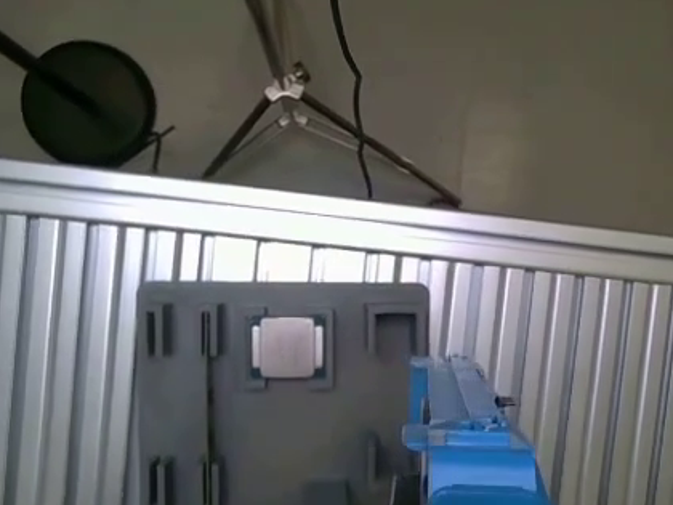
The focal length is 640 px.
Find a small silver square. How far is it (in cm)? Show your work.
Position in the image: (284, 347)
Edges: (252, 347), (316, 347)
Size in the image = 316 − 252 = 64 px
Real size ≈ 4.4 cm
Depth = focal length × real size / size in the image = 640 × 4.4 / 64 = 44.0 cm
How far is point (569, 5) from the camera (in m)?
1.316
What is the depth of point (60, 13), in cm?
118.0
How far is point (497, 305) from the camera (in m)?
0.482
